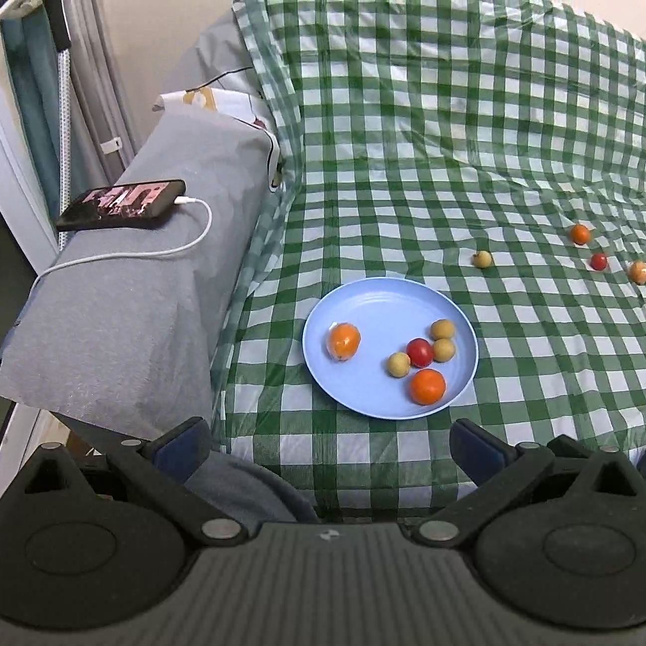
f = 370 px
Suppose a depth-based mist overlay is applied to the picture. Which of the yellow fruit located at (481, 258) or the phone located at (121, 204) would be hidden more by the mist?
Answer:
the yellow fruit
Cutting a strip off one side of this photo to lose the yellow fruit located at (481, 258) but keep the phone located at (121, 204), which side should I cut, right or left?
Answer:
right
